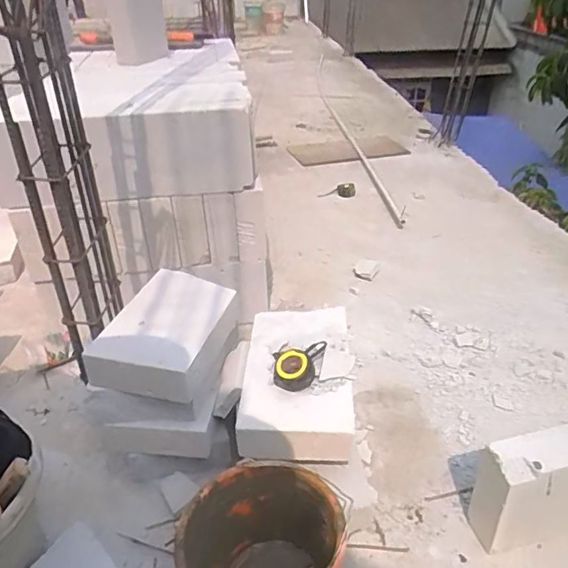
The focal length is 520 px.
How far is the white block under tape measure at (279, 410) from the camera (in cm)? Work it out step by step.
Opposite edges: (295, 310), (295, 461)
Real size ≈ 29.4 cm
Size in pixels = 461 − 310 = 151 px
Depth = focal length × real size ÷ size in pixels = 520 × 29.4 ÷ 151 = 101.2 cm
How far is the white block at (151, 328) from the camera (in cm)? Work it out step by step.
Opposite edges: (194, 275), (129, 394)
Real size ≈ 26.9 cm
Size in pixels = √((194 − 129)² + (394 − 275)²) = 136 px
Depth = focal length × real size ÷ size in pixels = 520 × 26.9 ÷ 136 = 102.9 cm
